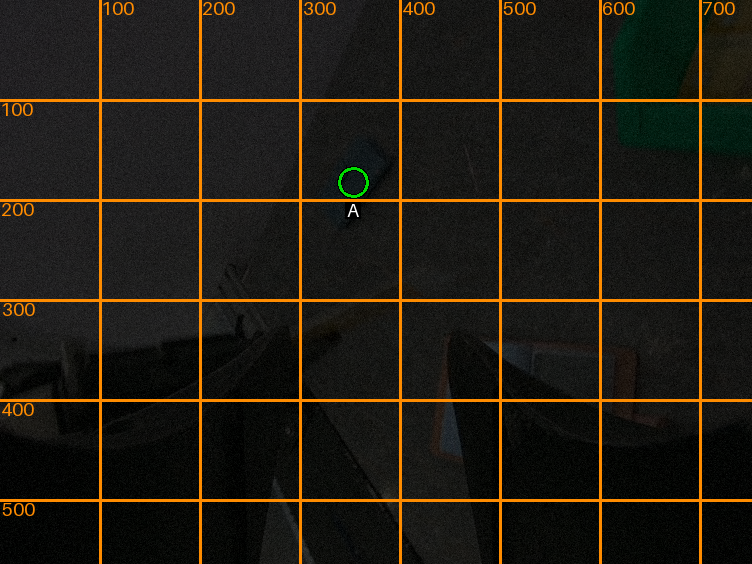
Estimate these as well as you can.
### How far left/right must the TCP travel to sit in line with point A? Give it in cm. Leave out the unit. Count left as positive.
+1.8

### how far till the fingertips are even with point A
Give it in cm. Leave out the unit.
37.6

